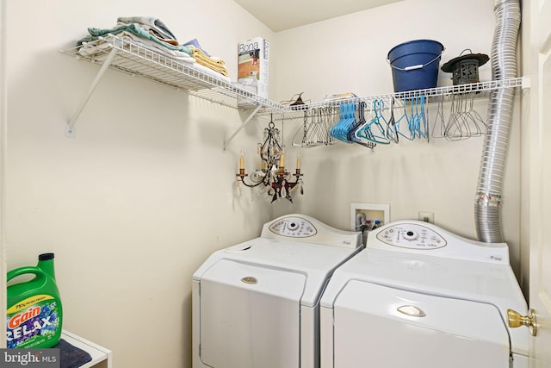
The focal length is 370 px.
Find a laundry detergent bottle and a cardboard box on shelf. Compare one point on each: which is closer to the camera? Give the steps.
Laundry detergent bottle: at (34, 307), depth ≈ 109.9 cm
Cardboard box on shelf: at (253, 65), depth ≈ 203.0 cm
Comparison: 109.9 < 203.0
Closer: laundry detergent bottle
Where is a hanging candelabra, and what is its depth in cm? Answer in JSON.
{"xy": [272, 168], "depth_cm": 209.1}
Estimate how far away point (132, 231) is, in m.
1.532
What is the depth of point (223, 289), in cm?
159.1
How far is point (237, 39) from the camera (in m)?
2.145
